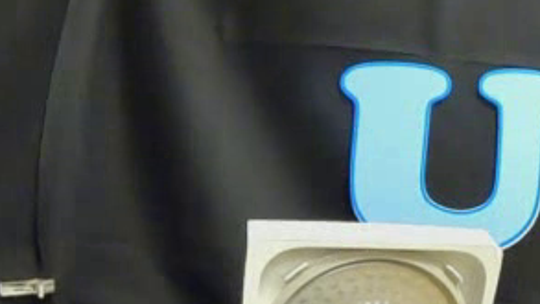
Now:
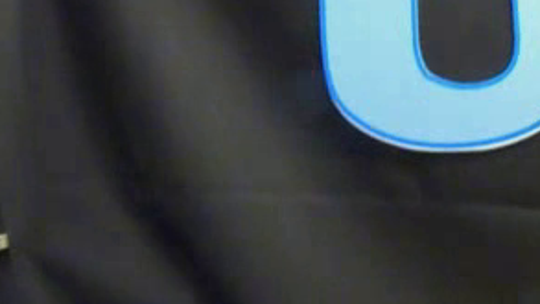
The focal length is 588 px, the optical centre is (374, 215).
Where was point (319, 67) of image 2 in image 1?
[347, 185]
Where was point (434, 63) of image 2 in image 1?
[433, 192]
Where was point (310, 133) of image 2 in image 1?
hidden
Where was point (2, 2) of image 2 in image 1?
[73, 77]
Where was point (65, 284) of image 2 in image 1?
out of view
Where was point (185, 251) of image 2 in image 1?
out of view
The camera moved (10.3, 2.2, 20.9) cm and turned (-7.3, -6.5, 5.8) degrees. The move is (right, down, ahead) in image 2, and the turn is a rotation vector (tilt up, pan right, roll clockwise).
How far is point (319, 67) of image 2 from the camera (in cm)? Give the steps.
Match in image 1: (347, 185)
Lens distortion: too large to triangulate
Estimated depth ≈ 62.7 cm
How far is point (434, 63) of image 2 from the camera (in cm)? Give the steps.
Match in image 1: (433, 192)
Lens distortion: too large to triangulate
Estimated depth ≈ 59.4 cm
